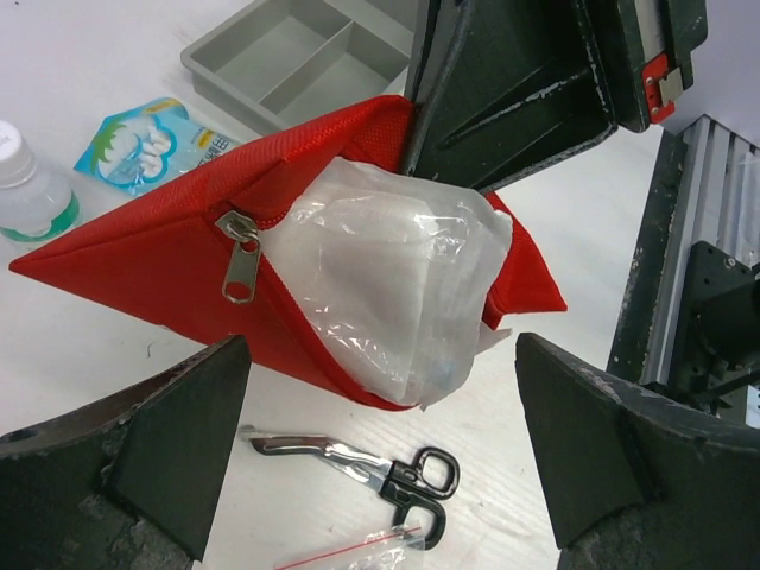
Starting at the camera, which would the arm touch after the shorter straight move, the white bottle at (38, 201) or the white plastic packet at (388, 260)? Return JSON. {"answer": "the white plastic packet"}
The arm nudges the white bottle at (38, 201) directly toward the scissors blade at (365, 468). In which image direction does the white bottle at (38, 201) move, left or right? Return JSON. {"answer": "right"}
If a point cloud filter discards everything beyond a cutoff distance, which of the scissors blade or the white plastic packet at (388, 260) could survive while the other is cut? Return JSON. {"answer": "the white plastic packet"}
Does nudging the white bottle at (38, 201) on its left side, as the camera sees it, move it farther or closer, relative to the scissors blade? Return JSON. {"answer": "closer"}
